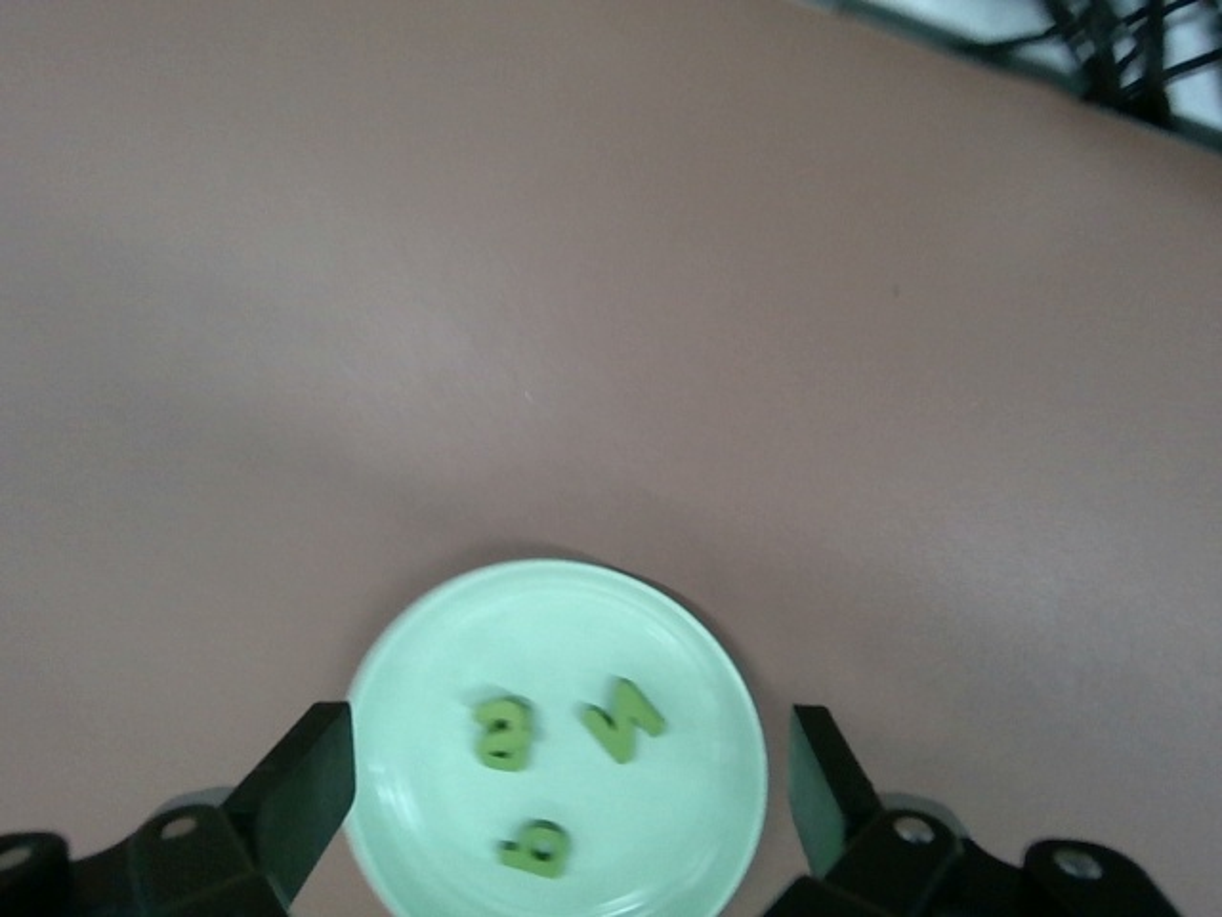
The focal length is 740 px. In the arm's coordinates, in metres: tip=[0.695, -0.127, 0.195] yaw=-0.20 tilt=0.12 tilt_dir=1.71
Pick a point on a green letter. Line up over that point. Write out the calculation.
Green letter: at (613, 726)
Spot straight below the gripper: (614, 607)
Error right in the picture ≈ -0.001 m
Error up in the picture ≈ -0.058 m
Picture right, in the arm's axes = (cos(yaw), sin(yaw)) = (cos(-0.20), sin(-0.20)) = (0.980, -0.199)
Picture up, in the arm's axes = (-sin(yaw), cos(yaw)) = (0.199, 0.980)
Move = error right × picture right + error up × picture up = -0.001 × (0.980, -0.199) + (-0.058) × (0.199, 0.980) = (-0.013, -0.057) m
Target = tip + move = (0.695, -0.127) + (-0.013, -0.057) = (0.682, -0.184) m
Length of the move = √((-0.013)² + (-0.057)²) = 0.058 m
Lined up before moving (within 0.02 m)? 0.058 ≥ 0.02, so no
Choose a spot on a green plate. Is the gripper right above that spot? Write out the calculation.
Green plate: at (642, 835)
Spot straight below the gripper: (614, 607)
Error right in the picture ≈ 0.012 m
Error up in the picture ≈ -0.113 m
Picture right, in the arm's axes = (cos(yaw), sin(yaw)) = (cos(-0.20), sin(-0.20)) = (0.980, -0.199)
Picture up, in the arm's axes = (-sin(yaw), cos(yaw)) = (0.199, 0.980)
Move = error right × picture right + error up × picture up = 0.012 × (0.980, -0.199) + (-0.113) × (0.199, 0.980) = (-0.011, -0.113) m
Target = tip + move = (0.695, -0.127) + (-0.011, -0.113) = (0.684, -0.240) m
Length of the move = √((-0.011)² + (-0.113)²) = 0.114 m
Lined up (within 0.02 m)? 0.114 ≥ 0.02, so no
